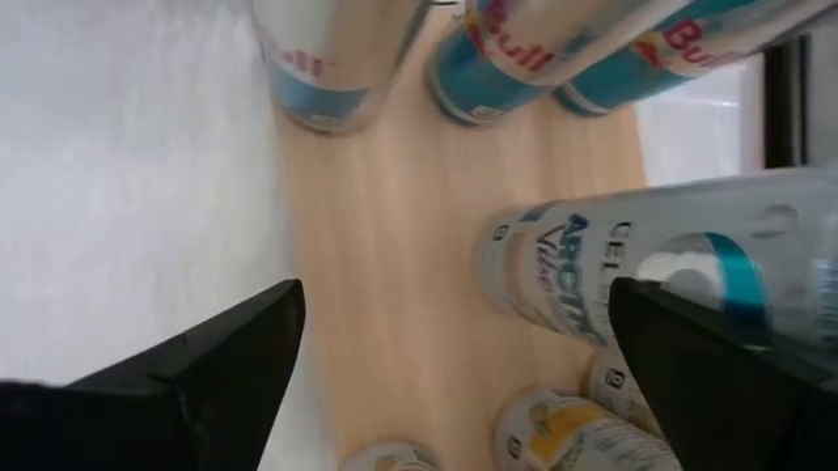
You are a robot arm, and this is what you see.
Stitching this image onto the right end of a panorama, would the white can at (557, 432) sit nearer the stitch line than the far edge?
no

Is the white can at (557, 432) lost if only the left half of the frame is kept?
yes

If the white can at (557, 432) were perfectly sharp in this shot, would any blur on the slim silver beverage can at (728, 237) come from it being in front of the focus or behind the focus?
in front of the focus

If a waterline drawn on the image rose steadily from its bottom edge, which of the white can at (557, 432) or the slim silver beverage can at (728, 237) would it reach last?
the slim silver beverage can

